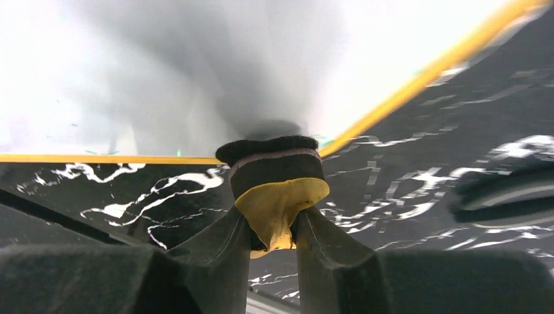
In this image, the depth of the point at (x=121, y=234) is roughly 22.2 cm.
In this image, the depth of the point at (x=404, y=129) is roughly 14.7 cm.
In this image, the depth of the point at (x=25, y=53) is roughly 11.1 cm.
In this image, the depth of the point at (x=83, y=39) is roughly 10.7 cm.
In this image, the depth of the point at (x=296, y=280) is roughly 31.0 cm.
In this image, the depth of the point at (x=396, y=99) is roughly 13.2 cm.
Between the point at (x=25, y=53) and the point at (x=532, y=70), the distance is 21.2 cm.
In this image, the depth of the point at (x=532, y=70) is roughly 12.3 cm.
